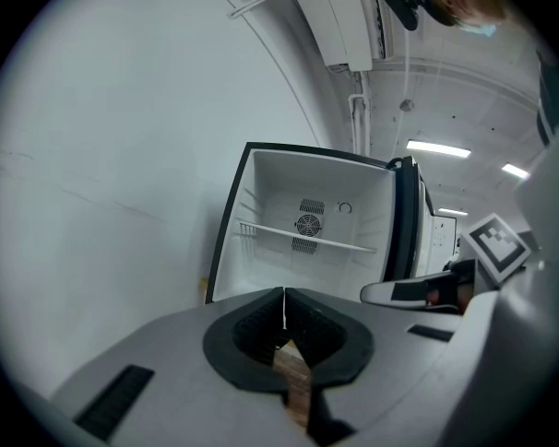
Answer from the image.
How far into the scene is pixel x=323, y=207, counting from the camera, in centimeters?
Roughly 50 centimeters.
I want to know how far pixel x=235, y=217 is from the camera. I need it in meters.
Pixel x=235, y=217 sits about 0.35 meters away.
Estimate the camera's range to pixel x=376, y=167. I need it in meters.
0.28 meters, roughly.
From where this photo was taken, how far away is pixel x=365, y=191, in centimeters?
It's about 40 centimeters away.
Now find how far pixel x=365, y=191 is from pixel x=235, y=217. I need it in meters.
Around 0.40 meters, point to point.
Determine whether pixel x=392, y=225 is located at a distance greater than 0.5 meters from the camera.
no
